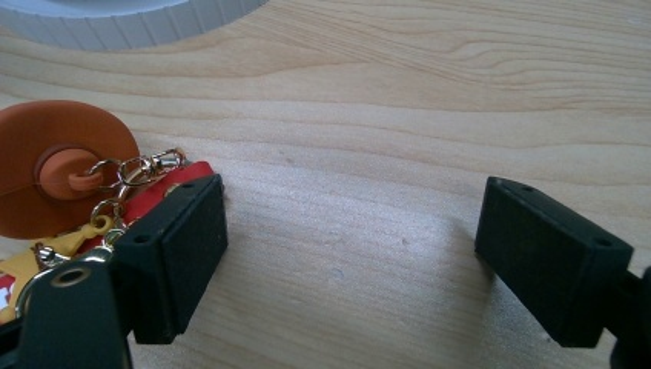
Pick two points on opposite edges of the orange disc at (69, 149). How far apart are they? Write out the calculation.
True size ≈ 3.4 cm
Endpoints: (69, 102), (69, 228)
Apparent size = 228 - 102 = 126 px
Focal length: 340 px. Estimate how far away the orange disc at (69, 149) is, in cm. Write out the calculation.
Distance = focal length * true size / apparent size = 340 * 3.4 / 126 = 9.2 cm
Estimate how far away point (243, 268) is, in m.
0.098
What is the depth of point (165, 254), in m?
0.061
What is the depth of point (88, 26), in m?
0.131
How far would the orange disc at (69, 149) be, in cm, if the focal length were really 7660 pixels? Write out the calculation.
Distance = focal length * true size / apparent size = 7660 * 3.4 / 126 = 206.7 cm
